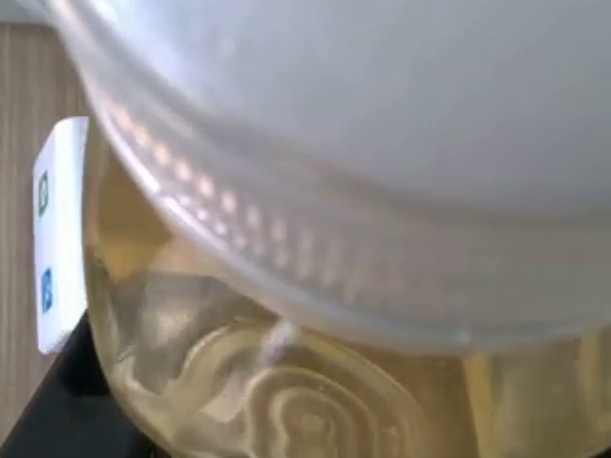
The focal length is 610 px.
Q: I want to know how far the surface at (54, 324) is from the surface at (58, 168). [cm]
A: Close to 6.5 cm.
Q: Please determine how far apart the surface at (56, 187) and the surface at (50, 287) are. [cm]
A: Best guess: 4.2 cm.
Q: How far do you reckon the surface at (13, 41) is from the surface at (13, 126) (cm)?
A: I get 5.1 cm.
